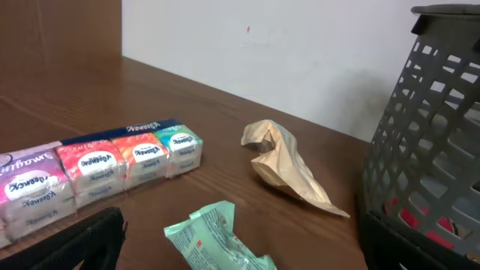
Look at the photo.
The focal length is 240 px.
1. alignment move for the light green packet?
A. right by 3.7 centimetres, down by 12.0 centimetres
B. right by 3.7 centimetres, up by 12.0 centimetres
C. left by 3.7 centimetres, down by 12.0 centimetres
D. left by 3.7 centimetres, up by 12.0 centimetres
C.
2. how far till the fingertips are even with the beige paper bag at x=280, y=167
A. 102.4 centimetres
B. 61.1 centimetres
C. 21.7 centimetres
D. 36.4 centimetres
C.
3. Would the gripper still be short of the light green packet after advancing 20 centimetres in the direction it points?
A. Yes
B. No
B.
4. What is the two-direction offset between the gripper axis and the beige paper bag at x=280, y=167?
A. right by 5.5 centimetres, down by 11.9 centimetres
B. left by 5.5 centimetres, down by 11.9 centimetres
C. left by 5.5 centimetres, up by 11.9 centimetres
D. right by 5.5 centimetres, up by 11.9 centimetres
A.
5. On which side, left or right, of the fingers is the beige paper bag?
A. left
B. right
B.
